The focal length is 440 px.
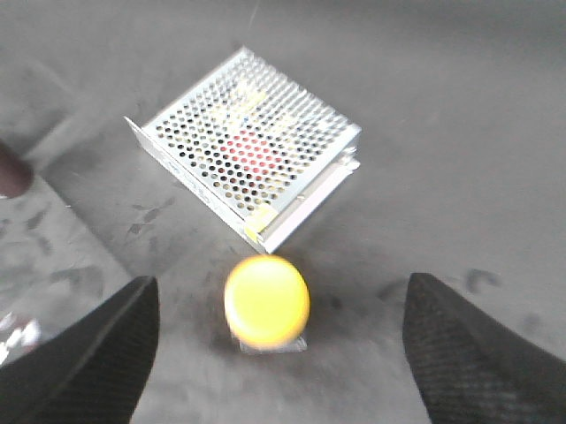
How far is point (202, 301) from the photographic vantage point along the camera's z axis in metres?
0.277

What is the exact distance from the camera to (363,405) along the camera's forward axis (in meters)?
0.251

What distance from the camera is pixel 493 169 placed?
0.314m

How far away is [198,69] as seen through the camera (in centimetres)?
35.7

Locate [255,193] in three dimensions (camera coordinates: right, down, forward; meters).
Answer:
(-0.018, -0.002, 0.273)

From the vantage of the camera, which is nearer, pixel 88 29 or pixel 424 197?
pixel 424 197

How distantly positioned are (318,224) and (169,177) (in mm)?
112

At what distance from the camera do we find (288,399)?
252 millimetres

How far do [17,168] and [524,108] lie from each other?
0.369 m

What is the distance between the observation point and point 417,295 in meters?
0.110

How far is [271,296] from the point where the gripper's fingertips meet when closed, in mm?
83

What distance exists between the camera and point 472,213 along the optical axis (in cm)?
30.0

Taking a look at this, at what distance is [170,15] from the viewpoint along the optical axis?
1.260 ft

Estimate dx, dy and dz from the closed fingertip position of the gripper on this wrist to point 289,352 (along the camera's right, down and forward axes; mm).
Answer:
(4, 63, 143)

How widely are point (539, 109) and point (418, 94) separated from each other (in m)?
0.090

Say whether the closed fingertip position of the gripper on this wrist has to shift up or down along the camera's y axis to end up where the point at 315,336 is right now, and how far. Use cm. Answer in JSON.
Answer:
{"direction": "down", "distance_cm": 5.4}

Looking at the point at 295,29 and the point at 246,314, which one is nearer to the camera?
the point at 246,314

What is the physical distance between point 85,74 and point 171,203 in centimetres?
14.2

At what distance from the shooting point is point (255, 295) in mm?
202

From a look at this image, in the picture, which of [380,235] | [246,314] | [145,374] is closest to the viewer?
[145,374]

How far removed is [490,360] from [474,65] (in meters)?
0.329

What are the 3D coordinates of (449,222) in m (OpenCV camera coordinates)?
(0.112, 0.017, 0.297)

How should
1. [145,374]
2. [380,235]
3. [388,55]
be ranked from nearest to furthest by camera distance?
1. [145,374]
2. [380,235]
3. [388,55]

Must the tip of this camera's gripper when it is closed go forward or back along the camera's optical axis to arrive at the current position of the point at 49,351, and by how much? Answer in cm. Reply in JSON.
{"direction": "back", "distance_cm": 4.1}

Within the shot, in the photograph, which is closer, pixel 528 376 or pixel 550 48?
pixel 528 376

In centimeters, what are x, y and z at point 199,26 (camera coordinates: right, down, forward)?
(-7.2, -14.6, 37.7)

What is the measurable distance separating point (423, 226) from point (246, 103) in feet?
0.475
